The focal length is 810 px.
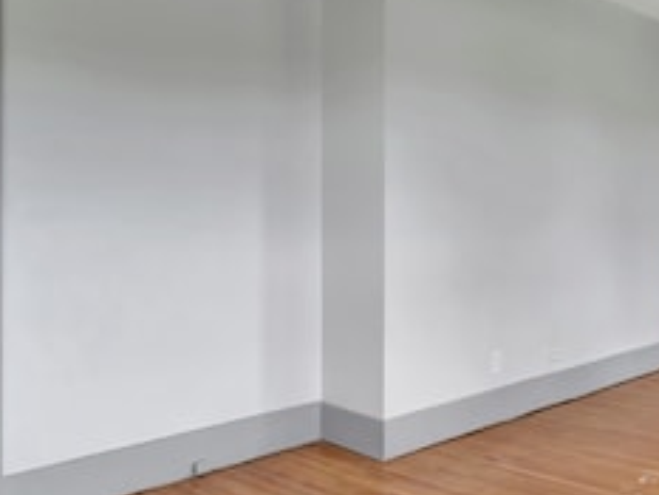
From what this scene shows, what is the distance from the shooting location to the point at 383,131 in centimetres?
374

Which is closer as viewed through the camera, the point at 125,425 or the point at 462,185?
the point at 125,425

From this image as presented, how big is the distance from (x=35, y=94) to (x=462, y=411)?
8.26 ft

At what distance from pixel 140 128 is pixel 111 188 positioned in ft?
0.91

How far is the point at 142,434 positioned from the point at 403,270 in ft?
4.41

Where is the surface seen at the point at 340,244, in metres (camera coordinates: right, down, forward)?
(0.07, -0.02, 3.99)

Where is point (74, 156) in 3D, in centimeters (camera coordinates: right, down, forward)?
(-97, -36, 327)

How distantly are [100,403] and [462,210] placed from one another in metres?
1.94

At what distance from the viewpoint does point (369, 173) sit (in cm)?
382

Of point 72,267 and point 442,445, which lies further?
point 442,445

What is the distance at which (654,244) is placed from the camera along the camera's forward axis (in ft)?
18.5

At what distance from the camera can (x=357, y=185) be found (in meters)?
3.89

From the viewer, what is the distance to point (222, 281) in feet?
12.3

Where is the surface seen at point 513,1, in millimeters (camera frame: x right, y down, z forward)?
(1050, -1398, 4403)

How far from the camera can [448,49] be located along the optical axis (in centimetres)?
403

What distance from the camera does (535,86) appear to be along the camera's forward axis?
4.57 m

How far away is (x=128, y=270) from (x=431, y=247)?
1440 mm

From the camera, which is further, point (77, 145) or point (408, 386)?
point (408, 386)

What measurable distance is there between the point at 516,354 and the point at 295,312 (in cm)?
134

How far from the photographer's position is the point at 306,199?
4.04 metres

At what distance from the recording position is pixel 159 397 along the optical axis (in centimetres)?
356
